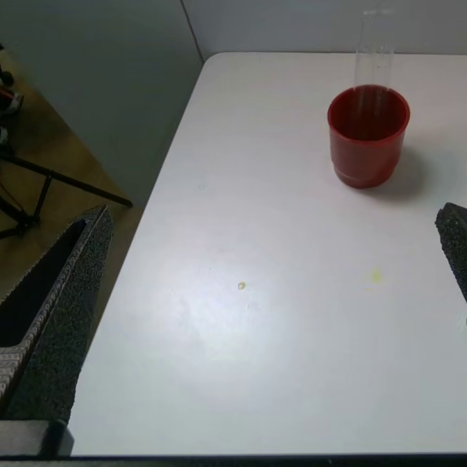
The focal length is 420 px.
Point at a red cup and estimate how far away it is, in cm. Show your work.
Pixel: (365, 130)
Edge pixels: (368, 85), (368, 187)
Apparent span = 187 - 85 = 102 px
Real span ~ 10.9 cm
Distance = focal length * real span / apparent span = 420 * 10.9 / 102 = 44.9 cm
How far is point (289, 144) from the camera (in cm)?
54.5
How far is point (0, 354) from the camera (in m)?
0.074
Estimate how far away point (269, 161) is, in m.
0.539
